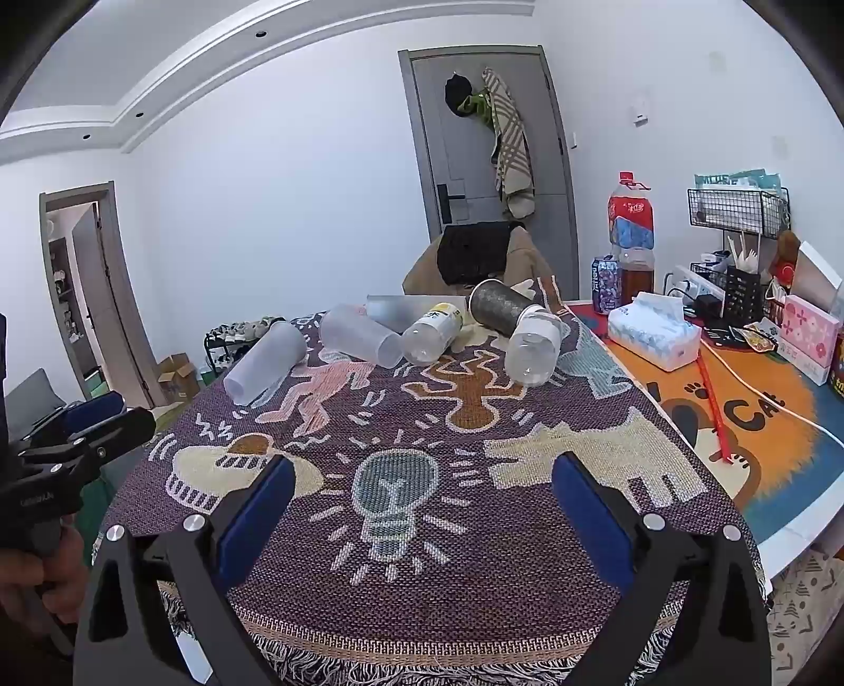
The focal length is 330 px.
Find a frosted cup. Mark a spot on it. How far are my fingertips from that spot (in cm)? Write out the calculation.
Where the fingertips would meet: at (424, 451), depth ≈ 12.9 cm
Frosted cup: at (349, 332), depth ≈ 52.3 cm
Forward = object depth - fingertip depth = 52.3 - 12.9 = 39.4 cm
Right of the fingertips ≈ -11.9 cm
Down from the fingertips ≈ -8.6 cm
Distance = sqrt(forward^2 + right^2 + down^2) = sqrt(39.4^2 + (-11.9)^2 + (-8.6)^2) = 42.0 cm
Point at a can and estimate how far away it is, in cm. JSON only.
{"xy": [605, 267], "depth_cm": 53.0}
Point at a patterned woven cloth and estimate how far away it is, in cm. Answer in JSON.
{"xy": [423, 551], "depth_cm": 20.7}
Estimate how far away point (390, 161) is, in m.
1.618
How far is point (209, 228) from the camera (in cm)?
180.7
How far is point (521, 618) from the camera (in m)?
0.144
